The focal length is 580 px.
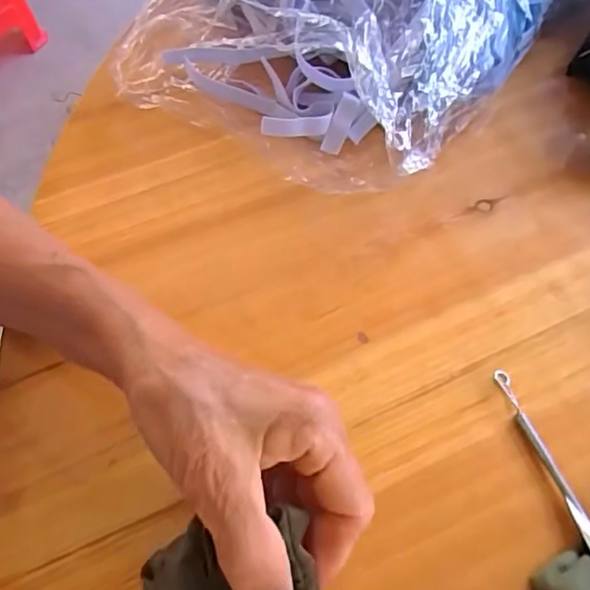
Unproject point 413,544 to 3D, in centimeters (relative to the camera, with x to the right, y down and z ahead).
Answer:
(5.1, 11.1, 29.2)

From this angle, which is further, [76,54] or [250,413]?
[76,54]

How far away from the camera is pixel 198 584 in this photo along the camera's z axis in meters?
0.224

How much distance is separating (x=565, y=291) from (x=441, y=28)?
0.557 ft

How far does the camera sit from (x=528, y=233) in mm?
378

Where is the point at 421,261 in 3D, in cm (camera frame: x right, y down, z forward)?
(7.3, -2.2, 36.1)

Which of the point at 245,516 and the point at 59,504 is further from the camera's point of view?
the point at 59,504

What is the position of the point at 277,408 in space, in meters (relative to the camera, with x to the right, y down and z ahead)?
(-0.008, 0.041, 0.227)

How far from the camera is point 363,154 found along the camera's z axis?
389 mm

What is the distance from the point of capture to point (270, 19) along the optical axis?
0.368 m

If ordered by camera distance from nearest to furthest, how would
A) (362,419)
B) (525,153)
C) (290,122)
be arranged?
(362,419), (290,122), (525,153)

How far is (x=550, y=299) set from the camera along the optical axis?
0.357 m

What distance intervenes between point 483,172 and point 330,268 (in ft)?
0.410

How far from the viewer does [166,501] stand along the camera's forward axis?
289 millimetres

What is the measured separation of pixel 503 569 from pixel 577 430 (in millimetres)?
80

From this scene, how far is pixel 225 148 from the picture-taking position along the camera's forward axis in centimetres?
38.9

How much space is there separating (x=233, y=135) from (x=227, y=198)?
0.173ft

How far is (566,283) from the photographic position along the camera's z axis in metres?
0.361

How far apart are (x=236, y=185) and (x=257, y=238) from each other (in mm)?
45

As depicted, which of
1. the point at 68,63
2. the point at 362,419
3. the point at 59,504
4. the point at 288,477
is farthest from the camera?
the point at 68,63

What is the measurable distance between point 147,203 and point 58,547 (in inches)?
7.80

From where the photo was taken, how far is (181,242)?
35.2 cm
